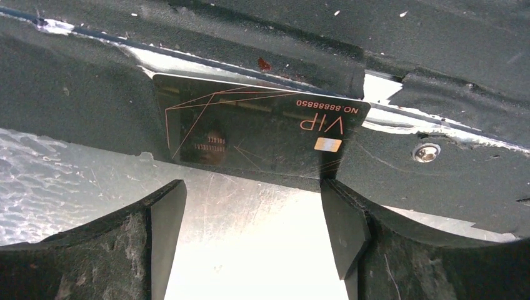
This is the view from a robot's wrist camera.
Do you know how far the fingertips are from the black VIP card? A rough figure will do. 4 centimeters.
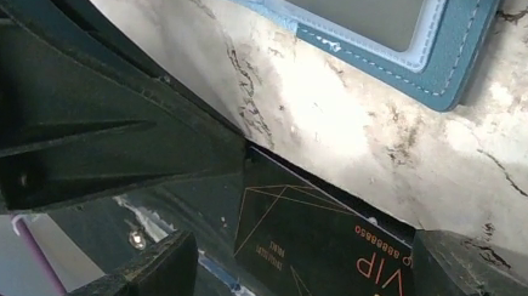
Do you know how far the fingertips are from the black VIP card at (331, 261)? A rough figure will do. 3 centimeters.
